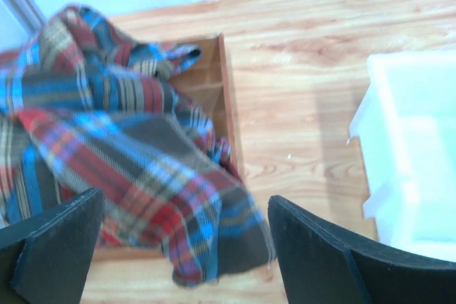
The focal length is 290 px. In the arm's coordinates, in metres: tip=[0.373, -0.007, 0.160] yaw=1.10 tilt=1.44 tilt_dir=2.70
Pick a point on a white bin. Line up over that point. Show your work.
White bin: pixel (408, 120)
Going straight down, the gripper lands at: (194, 217)
Error right in the picture ≈ 0.210 m
Error up in the picture ≈ 0.141 m
Picture right, in the arm's axes = (cos(yaw), sin(yaw)) = (cos(1.10), sin(1.10)) = (0.454, 0.891)
Picture up, in the arm's axes = (-sin(yaw), cos(yaw)) = (-0.891, 0.454)
Move = error right · picture right + error up · picture up = 0.210 · (0.454, 0.891) + 0.141 · (-0.891, 0.454) = (-0.030, 0.251) m
Goal = tip + move = (0.373, -0.007) + (-0.030, 0.251) = (0.343, 0.244) m
Distance to move = √((-0.030)² + 0.251²) = 0.253 m
Lined up already (within 0.02 m)? 0.253 ≥ 0.02, so no
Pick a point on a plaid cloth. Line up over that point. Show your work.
Plaid cloth: pixel (72, 120)
Going straight down, the gripper lands at: (194, 217)
Error right in the picture ≈ -0.074 m
Error up in the picture ≈ 0.058 m
Picture right, in the arm's axes = (cos(yaw), sin(yaw)) = (cos(1.10), sin(1.10)) = (0.454, 0.891)
Picture up, in the arm's axes = (-sin(yaw), cos(yaw)) = (-0.891, 0.454)
Move = error right · picture right + error up · picture up = -0.074 · (0.454, 0.891) + 0.058 · (-0.891, 0.454) = (-0.085, -0.040) m
Goal = tip + move = (0.373, -0.007) + (-0.085, -0.040) = (0.288, -0.047) m
Distance to move = √((-0.085)² + (-0.040)²) = 0.094 m
Lined up already (within 0.02 m)? 0.094 ≥ 0.02, so no
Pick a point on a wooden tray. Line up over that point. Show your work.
Wooden tray: pixel (203, 81)
Going straight down, the gripper lands at: (194, 217)
Error right in the picture ≈ -0.002 m
Error up in the picture ≈ 0.189 m
Picture right, in the arm's axes = (cos(yaw), sin(yaw)) = (cos(1.10), sin(1.10)) = (0.454, 0.891)
Picture up, in the arm's axes = (-sin(yaw), cos(yaw)) = (-0.891, 0.454)
Move = error right · picture right + error up · picture up = -0.002 · (0.454, 0.891) + 0.189 · (-0.891, 0.454) = (-0.169, 0.084) m
Goal = tip + move = (0.373, -0.007) + (-0.169, 0.084) = (0.204, 0.077) m
Distance to move = √((-0.169)² + 0.084²) = 0.189 m
Lined up already (within 0.02 m)? 0.189 ≥ 0.02, so no
